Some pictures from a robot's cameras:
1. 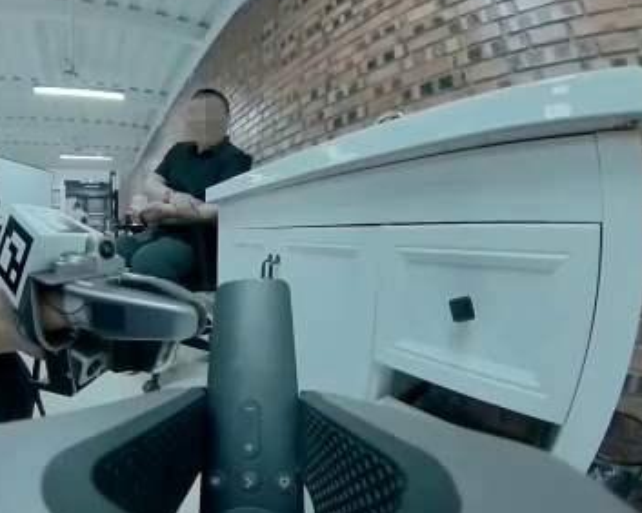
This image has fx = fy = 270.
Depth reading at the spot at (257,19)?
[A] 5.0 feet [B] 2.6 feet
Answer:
A
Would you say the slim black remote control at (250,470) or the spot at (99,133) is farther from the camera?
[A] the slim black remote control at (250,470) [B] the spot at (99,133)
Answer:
B
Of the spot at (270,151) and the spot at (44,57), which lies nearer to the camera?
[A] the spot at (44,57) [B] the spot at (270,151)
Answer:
B
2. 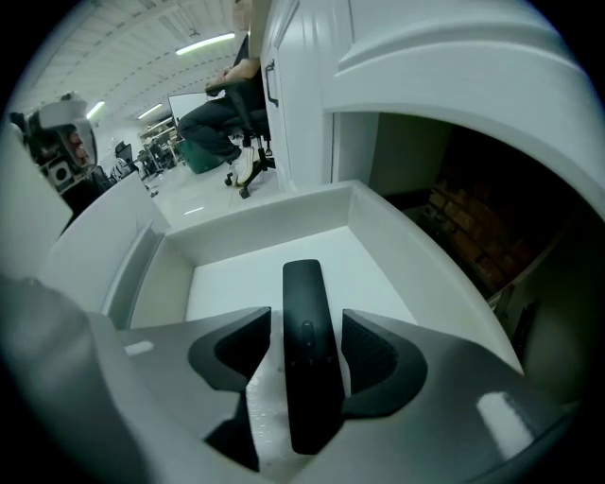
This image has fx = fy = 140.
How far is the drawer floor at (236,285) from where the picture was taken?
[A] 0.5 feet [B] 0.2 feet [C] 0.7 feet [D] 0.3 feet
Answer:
A
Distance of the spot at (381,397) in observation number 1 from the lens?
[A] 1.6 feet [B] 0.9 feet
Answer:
A
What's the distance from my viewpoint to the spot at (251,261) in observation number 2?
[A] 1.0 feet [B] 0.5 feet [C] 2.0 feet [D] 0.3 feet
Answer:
B
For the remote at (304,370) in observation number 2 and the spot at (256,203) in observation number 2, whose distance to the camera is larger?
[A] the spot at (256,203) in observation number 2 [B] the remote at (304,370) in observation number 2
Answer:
A
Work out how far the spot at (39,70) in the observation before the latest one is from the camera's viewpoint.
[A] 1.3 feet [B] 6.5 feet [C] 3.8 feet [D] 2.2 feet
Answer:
B
